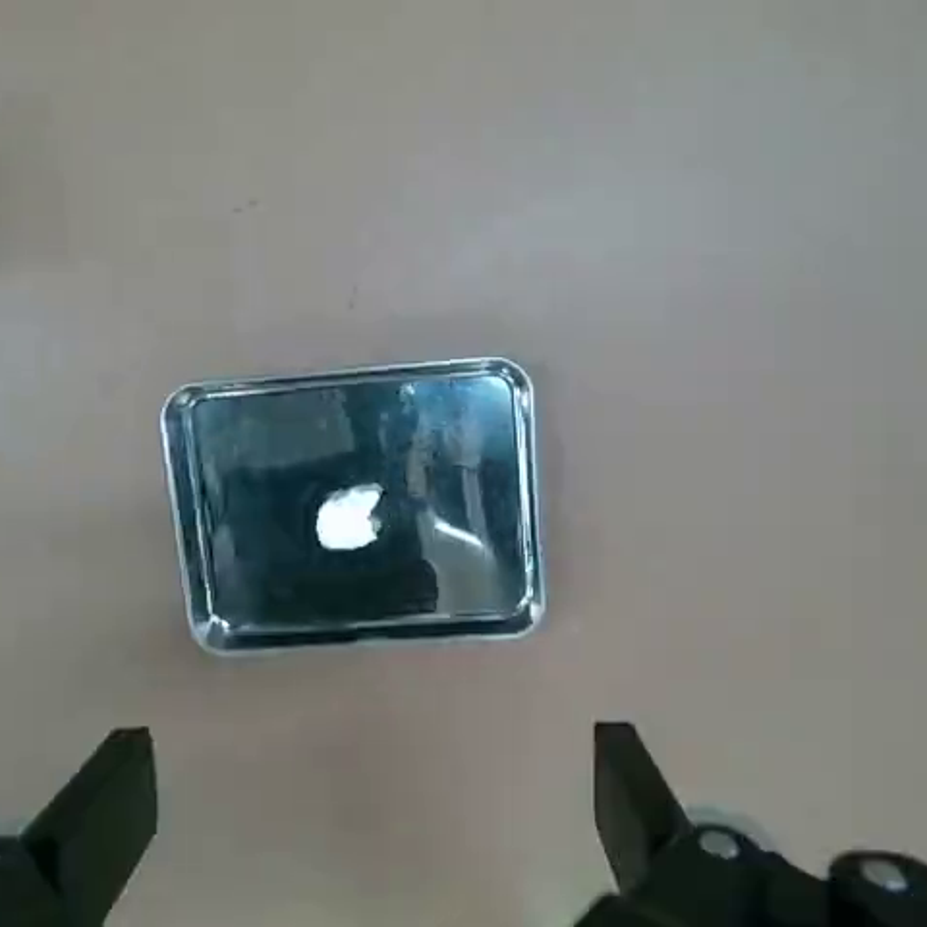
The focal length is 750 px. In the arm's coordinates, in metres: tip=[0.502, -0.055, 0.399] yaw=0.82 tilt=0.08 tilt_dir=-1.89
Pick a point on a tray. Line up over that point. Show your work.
Tray: at (354, 503)
Spot straight below the gripper: (449, 462)
Error right in the image ≈ -0.069 m
Error up in the image ≈ -0.030 m
Image right, in the arm's axes = (cos(yaw), sin(yaw)) = (cos(0.82), sin(0.82)) = (0.682, 0.731)
Image up, in the arm's axes = (-sin(yaw), cos(yaw)) = (-0.731, 0.682)
Move = error right × image right + error up × image up = -0.069 × (0.682, 0.731) + (-0.030) × (-0.731, 0.682) = (-0.025, -0.071) m
Target = tip + move = (0.502, -0.055) + (-0.025, -0.071) = (0.477, -0.126) m
Length of the move = √((-0.025)² + (-0.071)²) = 0.075 m
Lined up before moving (within 0.02 m)? 0.075 ≥ 0.02, so no
